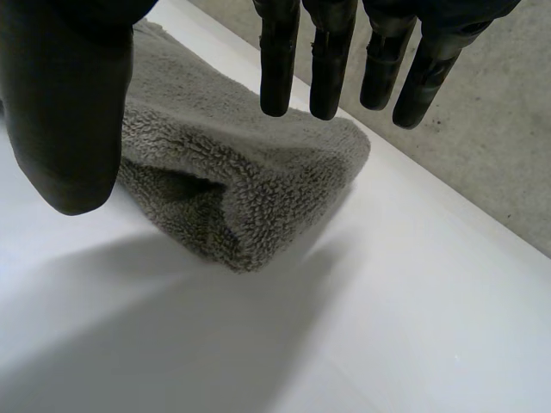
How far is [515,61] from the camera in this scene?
519 millimetres

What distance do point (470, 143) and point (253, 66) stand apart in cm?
39.4

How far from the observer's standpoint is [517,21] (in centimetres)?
50.9

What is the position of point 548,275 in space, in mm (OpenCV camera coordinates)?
(379, 99, 460)

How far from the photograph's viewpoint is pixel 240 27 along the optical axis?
2.506 feet

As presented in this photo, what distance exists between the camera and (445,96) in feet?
1.901

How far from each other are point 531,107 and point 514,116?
0.078 ft

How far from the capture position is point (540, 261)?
49.7cm

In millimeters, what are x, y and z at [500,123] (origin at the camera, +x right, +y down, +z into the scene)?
(370, -130, 546)

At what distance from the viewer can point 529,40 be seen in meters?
0.506

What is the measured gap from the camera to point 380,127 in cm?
64.7

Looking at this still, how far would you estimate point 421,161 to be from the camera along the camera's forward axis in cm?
62.1

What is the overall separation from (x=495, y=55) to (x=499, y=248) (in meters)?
0.309

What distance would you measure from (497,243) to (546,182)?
169 mm

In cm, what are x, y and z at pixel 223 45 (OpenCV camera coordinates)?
(-8.7, -28.2, 60.1)

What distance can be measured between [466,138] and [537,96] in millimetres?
110

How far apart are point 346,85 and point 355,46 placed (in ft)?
0.234

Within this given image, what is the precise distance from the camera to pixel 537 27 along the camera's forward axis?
498mm
